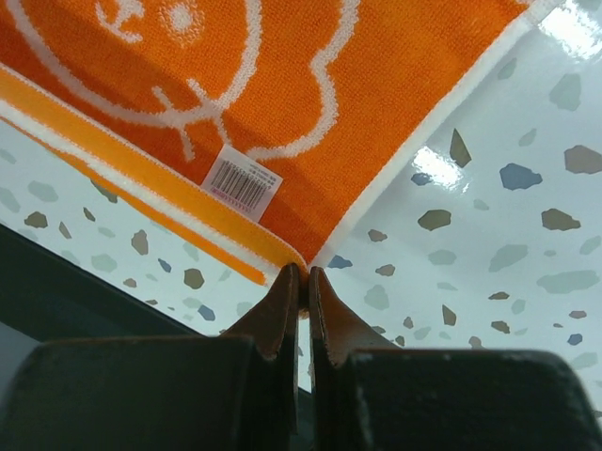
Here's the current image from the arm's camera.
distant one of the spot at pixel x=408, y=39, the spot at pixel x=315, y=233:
The spot at pixel x=315, y=233
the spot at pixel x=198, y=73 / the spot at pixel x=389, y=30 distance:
7.6 cm
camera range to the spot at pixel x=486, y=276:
20.2 cm
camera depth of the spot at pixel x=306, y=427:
31.9 cm
